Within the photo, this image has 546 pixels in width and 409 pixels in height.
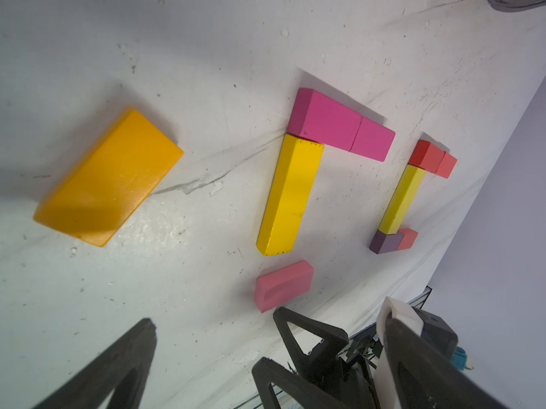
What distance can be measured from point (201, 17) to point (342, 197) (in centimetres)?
18.1

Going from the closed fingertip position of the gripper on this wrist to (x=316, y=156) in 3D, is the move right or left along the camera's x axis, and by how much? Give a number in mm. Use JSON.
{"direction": "right", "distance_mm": 32}

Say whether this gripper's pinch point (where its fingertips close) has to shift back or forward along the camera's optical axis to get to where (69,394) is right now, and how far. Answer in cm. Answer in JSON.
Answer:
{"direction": "back", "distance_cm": 3.6}

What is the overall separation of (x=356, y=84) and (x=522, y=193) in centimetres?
63.6

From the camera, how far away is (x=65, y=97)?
3.67 inches

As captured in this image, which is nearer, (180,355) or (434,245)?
(180,355)

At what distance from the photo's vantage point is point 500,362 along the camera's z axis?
1.940ft

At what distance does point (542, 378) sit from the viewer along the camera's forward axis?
1.769 ft

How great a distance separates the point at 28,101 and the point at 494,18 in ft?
1.400

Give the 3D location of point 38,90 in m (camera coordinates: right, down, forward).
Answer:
(-0.091, -0.042, 0.088)

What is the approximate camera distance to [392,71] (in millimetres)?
199

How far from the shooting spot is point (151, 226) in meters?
0.136

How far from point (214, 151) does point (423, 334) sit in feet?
0.661

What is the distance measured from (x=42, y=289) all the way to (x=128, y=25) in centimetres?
12.6

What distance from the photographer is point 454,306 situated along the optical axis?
65.6 cm

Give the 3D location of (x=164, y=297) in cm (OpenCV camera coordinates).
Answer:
(-7.5, 6.1, 16.1)

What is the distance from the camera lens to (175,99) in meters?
0.116

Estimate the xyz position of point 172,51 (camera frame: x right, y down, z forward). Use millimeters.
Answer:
(-47, -67, 107)

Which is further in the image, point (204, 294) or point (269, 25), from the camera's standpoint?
point (204, 294)

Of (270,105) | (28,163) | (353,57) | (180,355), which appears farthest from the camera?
(180,355)

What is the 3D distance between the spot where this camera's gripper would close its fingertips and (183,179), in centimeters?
9.1

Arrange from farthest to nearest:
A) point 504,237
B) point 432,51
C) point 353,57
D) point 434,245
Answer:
point 504,237 > point 434,245 > point 432,51 > point 353,57

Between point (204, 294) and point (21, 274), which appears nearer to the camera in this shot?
point (21, 274)

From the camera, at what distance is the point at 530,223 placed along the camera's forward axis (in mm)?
535

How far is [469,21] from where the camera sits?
238 mm

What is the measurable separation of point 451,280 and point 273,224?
0.723m

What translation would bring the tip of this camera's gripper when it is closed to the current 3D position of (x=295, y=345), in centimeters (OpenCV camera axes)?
(2.4, 9.4, 15.6)
